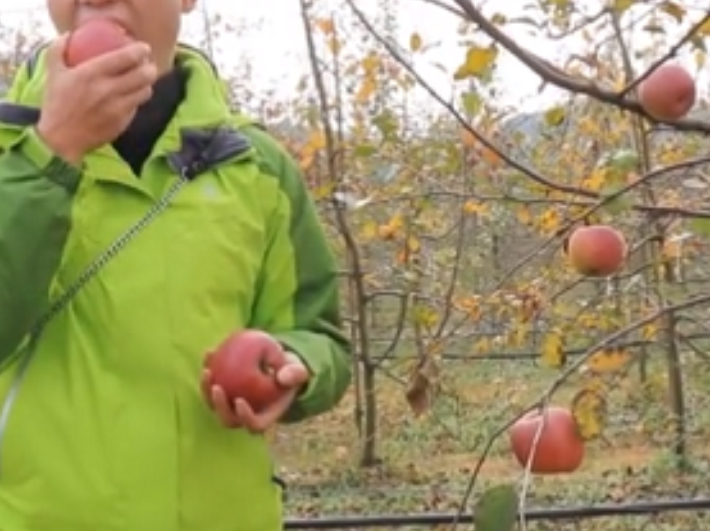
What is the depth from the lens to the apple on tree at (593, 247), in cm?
134.6
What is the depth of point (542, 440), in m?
1.19
